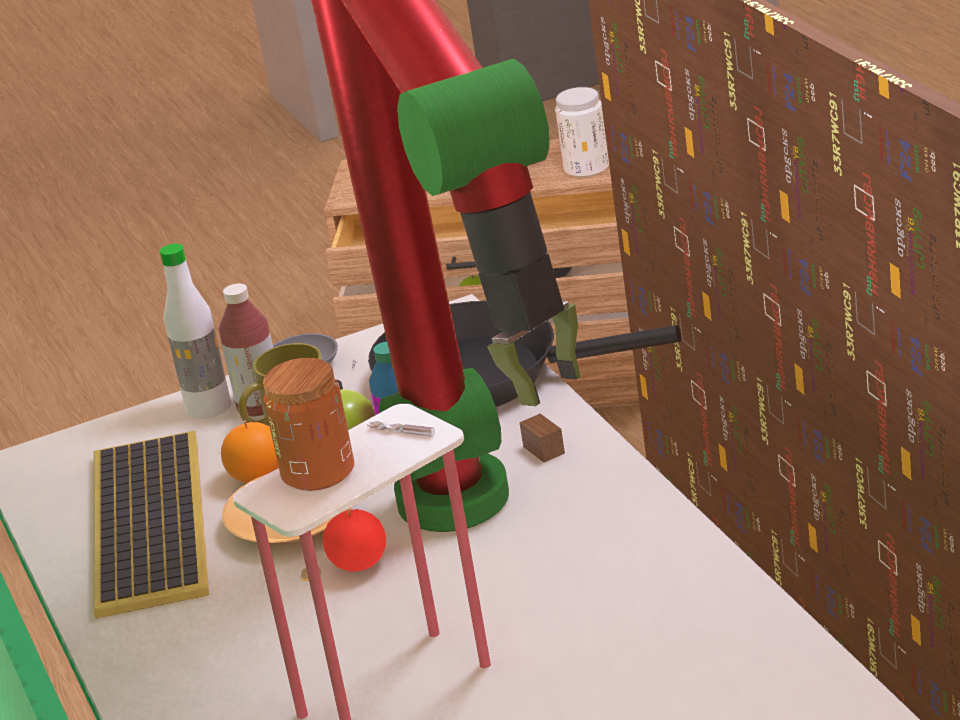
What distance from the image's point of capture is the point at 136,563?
101.46 inches

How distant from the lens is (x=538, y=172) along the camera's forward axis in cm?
402.0

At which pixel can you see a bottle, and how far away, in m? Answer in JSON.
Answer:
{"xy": [192, 340], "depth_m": 2.827}

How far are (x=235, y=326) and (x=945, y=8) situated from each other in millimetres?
3279

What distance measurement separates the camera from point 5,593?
5.702 ft

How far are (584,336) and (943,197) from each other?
166.7 cm

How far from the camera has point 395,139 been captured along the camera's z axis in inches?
94.62

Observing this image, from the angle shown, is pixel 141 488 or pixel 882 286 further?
pixel 141 488

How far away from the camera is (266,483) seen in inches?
85.99

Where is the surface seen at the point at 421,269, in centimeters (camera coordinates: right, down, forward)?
(-6.4, -9.9, 246.2)

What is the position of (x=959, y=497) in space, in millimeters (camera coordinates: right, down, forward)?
(525, 151, 2453)

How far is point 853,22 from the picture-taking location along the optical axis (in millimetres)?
5625

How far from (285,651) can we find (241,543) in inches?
14.39

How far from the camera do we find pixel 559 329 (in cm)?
218.5

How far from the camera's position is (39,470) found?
2828 mm

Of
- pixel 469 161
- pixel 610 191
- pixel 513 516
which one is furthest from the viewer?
pixel 610 191

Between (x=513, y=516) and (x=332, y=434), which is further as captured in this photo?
(x=513, y=516)

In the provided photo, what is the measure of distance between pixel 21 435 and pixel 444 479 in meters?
2.017
